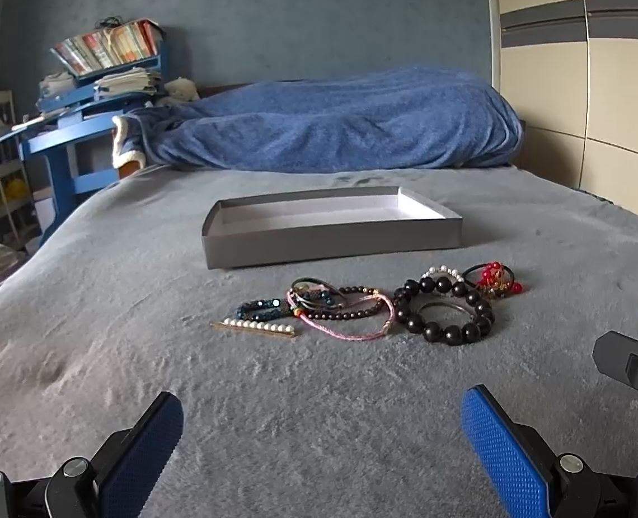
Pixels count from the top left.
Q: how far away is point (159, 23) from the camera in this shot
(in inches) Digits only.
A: 56.0
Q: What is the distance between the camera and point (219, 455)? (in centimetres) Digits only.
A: 14.2
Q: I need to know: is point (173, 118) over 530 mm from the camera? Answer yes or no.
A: yes
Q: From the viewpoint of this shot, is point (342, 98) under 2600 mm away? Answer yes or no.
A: yes
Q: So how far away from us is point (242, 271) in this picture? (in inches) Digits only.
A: 13.5
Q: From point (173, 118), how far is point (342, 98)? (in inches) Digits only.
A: 24.6
